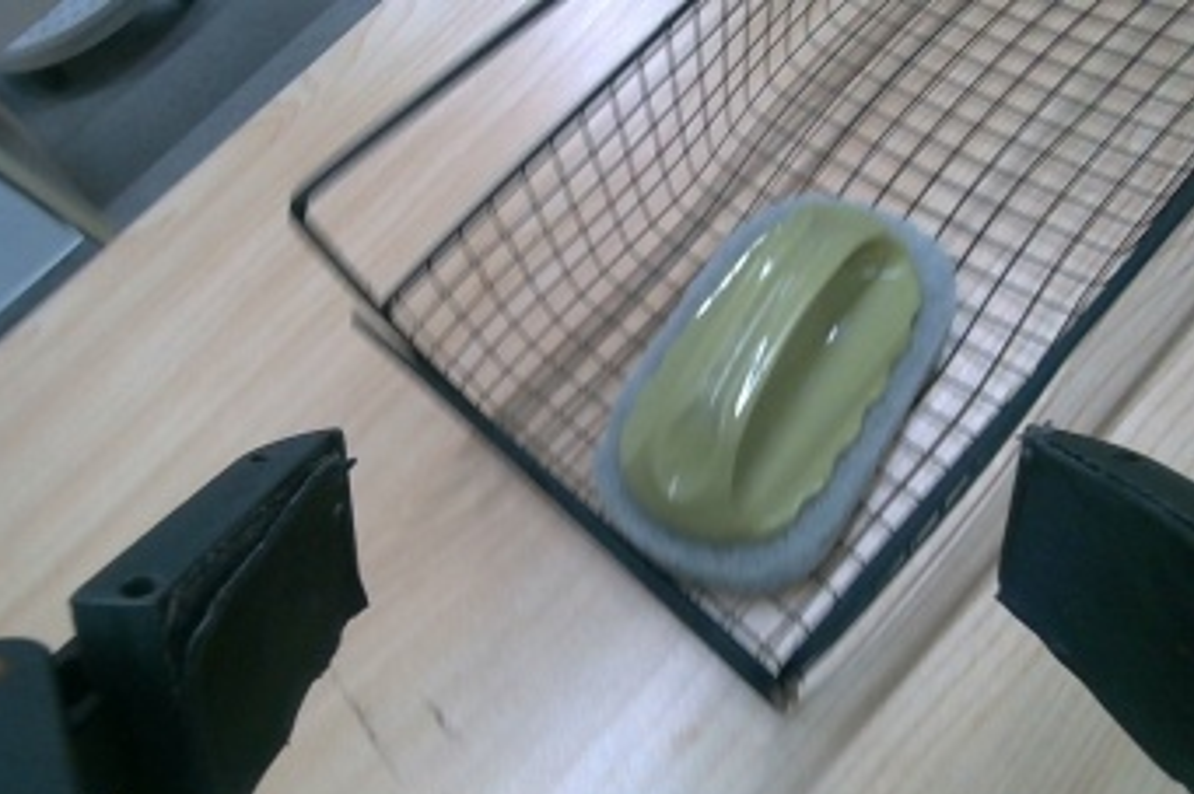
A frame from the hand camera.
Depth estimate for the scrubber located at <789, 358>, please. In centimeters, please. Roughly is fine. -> 22 centimeters
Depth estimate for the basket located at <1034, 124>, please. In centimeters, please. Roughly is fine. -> 27 centimeters
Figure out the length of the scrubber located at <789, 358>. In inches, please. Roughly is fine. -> 5 inches
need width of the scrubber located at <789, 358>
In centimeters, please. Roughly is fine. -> 8 centimeters
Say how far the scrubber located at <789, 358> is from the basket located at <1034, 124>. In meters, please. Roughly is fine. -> 0.14 meters
